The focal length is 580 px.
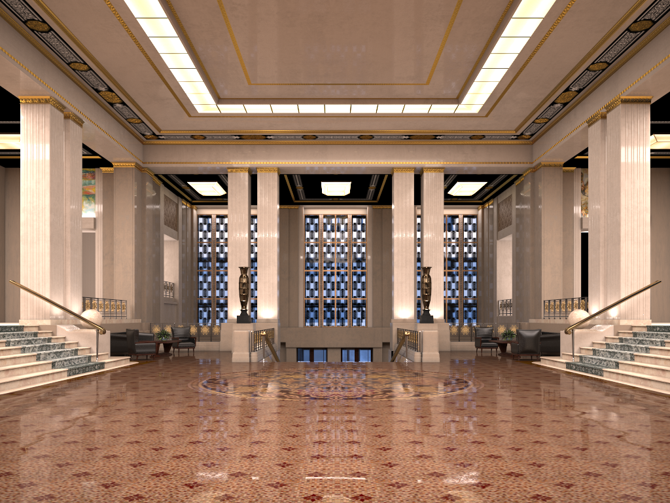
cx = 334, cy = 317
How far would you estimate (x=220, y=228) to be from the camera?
27.4 metres

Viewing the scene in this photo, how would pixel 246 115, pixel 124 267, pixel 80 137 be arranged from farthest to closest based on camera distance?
1. pixel 124 267
2. pixel 246 115
3. pixel 80 137

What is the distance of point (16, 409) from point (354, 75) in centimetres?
1170

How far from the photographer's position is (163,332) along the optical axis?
17065 millimetres

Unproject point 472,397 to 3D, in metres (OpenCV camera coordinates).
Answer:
(1.97, 1.14, 8.26)

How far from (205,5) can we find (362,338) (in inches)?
666

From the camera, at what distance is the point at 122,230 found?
19.4 meters

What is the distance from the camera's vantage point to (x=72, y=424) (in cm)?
614

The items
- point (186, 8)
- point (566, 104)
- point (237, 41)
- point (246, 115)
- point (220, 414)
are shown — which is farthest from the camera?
point (246, 115)

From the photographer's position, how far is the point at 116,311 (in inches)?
717

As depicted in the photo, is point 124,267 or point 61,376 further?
point 124,267

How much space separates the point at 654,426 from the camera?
606 centimetres

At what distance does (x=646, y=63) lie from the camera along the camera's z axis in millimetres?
12636

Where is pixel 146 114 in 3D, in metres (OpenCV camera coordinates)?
(-5.73, -6.15, 17.51)

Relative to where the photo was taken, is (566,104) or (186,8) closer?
(186,8)

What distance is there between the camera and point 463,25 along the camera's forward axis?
12.4 metres

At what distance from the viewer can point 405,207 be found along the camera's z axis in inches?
790

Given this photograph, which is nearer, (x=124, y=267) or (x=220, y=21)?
(x=220, y=21)

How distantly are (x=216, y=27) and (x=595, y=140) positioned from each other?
32.1 feet

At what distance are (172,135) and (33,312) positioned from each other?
27.7ft

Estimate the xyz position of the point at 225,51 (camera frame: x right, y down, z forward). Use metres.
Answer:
(-2.59, -6.30, 13.64)

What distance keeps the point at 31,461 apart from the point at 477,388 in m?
6.69

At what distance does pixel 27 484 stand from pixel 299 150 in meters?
17.4
